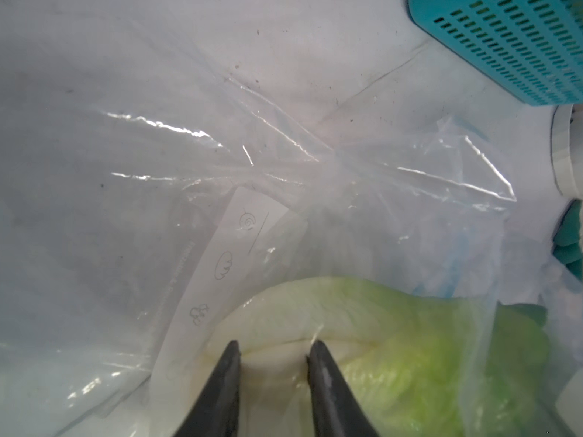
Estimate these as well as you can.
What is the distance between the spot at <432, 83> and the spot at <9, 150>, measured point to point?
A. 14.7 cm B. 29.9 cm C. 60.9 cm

B

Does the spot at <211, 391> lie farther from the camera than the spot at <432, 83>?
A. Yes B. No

B

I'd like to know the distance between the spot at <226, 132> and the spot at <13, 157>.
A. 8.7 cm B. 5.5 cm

A

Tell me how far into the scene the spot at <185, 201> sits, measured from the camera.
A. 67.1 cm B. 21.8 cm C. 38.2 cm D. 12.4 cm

D

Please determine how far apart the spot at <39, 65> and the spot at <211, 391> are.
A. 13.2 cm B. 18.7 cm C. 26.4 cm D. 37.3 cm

A

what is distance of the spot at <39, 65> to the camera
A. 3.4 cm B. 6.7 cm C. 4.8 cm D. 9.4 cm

D

